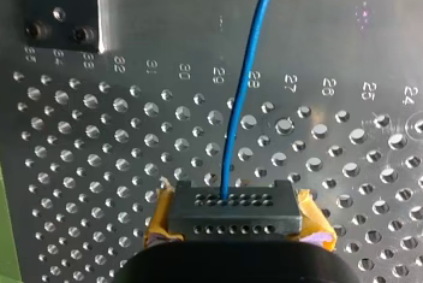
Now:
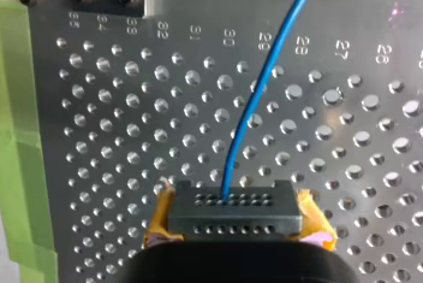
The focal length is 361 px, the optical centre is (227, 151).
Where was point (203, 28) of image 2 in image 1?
[159, 62]
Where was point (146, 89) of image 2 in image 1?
[106, 120]
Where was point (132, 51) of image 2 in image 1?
[90, 84]
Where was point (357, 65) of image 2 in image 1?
[305, 97]
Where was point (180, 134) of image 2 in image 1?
[143, 162]
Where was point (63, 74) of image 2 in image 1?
[21, 107]
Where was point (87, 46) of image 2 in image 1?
[44, 80]
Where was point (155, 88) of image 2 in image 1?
[115, 119]
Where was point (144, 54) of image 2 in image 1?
[102, 87]
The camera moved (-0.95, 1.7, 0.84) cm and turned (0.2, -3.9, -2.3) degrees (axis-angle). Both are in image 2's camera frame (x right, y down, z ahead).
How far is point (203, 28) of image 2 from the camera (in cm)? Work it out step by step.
In image 1: (159, 62)
Lens distortion: small
With the camera's turn undone = (159, 62) rotated by (-0.2, 3.9, 2.3) degrees = (188, 62)
Disparity in y = 62 - 28 = 34 px
Pixels from centre = 62 - 151 = -89 px
Depth = (focal length × move down - pixels from centre × move ahead) / disparity = (361 × 1.7 - (-89) × 0.84) / 34 = (613.7 - (-74.76)) / 34 = 688.46 / 34 = 20.2 cm
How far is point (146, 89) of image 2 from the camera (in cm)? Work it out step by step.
In image 1: (106, 120)
Lens distortion: small
With the camera's turn undone = (106, 120) rotated by (-0.2, 3.9, 2.3) degrees = (134, 118)
Disparity in y = 118 - 89 = 29 px
Pixels from centre = 118 - 151 = -33 px
Depth = (focal length × move down - pixels from centre × move ahead) / disparity = (361 × 1.7 - (-33) × 0.84) / 29 = (613.7 - (-27.72)) / 29 = 641.42 / 29 = 22.1 cm
